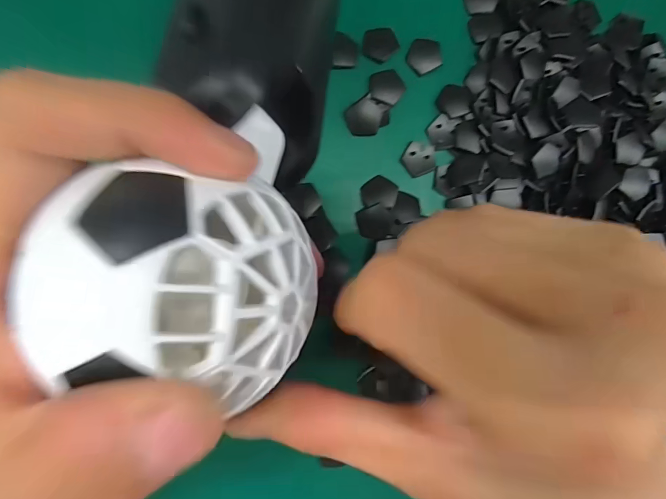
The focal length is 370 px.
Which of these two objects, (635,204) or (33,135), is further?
(635,204)

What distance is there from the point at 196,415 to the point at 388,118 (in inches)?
7.07

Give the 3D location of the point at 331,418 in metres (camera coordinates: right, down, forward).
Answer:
(0.000, 0.041, 0.090)

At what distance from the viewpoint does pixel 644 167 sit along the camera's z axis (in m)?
0.21

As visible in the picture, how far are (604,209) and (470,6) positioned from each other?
5.31 inches

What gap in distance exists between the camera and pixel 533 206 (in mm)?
202

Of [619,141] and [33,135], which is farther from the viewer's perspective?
[619,141]

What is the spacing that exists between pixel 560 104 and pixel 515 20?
0.174 ft

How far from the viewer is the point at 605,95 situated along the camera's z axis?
208 millimetres

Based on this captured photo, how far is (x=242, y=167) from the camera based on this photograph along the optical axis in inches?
2.97

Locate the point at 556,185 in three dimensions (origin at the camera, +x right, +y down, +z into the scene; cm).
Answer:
(12.1, -3.5, 20.2)

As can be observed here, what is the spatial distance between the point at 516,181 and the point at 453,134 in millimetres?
43

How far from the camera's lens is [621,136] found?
0.21m

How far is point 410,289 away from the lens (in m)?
0.07

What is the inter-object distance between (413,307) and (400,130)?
0.503ft

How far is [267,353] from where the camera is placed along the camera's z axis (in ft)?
0.24

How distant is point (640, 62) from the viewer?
0.22 m

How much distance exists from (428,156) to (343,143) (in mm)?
48

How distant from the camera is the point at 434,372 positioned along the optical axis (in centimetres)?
7.2

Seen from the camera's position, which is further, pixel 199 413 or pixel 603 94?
pixel 603 94

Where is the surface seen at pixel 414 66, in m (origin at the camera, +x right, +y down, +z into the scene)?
(0.045, -0.101, 0.204)
